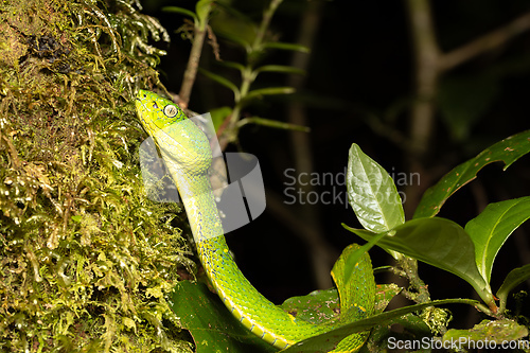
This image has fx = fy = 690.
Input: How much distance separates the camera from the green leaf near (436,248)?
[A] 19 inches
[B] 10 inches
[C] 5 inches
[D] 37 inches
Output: [B]
